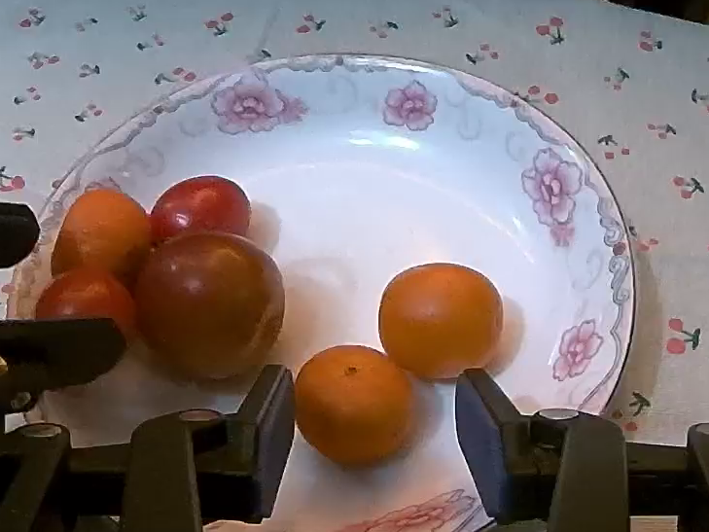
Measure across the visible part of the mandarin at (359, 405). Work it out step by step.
True size ≈ 3.1 cm
Edge pixels: (357, 345), (362, 468)
Apparent size = √((362 − 357)² + (468 − 345)²) = 123 px
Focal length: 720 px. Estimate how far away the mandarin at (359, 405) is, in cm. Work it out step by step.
Depth = focal length × true size ÷ apparent size = 720 × 3.1 ÷ 123 = 18.1 cm
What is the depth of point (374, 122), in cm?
25.7
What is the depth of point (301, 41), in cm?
32.0
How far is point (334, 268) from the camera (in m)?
0.227
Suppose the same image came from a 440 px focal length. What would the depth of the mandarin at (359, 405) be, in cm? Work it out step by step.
Depth = focal length × true size ÷ apparent size = 440 × 3.1 ÷ 123 = 11.1 cm
